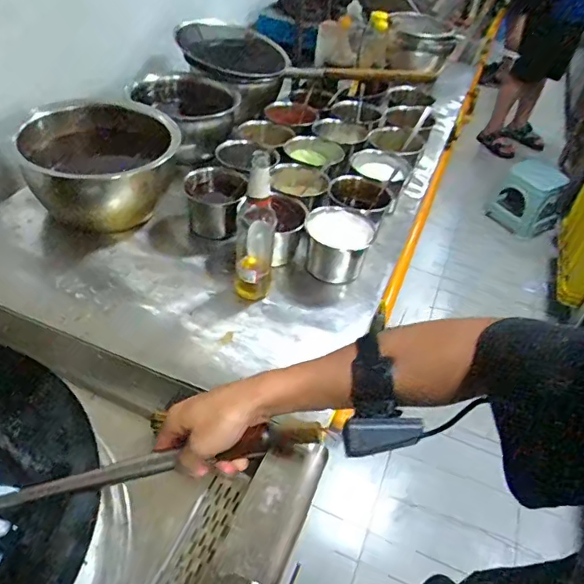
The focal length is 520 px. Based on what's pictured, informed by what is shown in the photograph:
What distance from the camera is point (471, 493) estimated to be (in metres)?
1.405

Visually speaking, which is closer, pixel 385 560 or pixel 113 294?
pixel 113 294

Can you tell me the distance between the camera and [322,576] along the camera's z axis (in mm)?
1230

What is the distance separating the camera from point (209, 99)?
3.872ft

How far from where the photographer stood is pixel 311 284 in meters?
0.971

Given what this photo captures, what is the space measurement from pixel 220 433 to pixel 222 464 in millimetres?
48

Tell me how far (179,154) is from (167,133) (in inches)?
5.57

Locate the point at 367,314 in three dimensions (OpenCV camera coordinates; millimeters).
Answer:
(137, 41, 939)

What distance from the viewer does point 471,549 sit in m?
1.351

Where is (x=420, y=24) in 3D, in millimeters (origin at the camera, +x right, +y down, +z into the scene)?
(388, -807, 1561)

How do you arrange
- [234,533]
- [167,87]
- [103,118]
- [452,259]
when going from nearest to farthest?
[234,533] → [103,118] → [167,87] → [452,259]

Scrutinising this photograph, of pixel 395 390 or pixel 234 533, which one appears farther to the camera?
pixel 234 533

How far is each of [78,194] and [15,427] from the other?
1.511ft

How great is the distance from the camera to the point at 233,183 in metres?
0.993

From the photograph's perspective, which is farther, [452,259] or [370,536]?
[452,259]

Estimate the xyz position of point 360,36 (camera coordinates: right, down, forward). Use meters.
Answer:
(0.178, -0.659, 1.336)

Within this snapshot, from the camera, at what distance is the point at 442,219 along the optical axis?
199.1 cm

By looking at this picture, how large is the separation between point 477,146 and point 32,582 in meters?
2.372

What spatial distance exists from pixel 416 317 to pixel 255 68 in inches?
40.10

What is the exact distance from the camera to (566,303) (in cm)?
172.0

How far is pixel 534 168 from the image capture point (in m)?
2.024

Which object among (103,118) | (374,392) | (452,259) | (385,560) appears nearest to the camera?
(374,392)

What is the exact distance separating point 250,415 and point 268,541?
0.800 ft
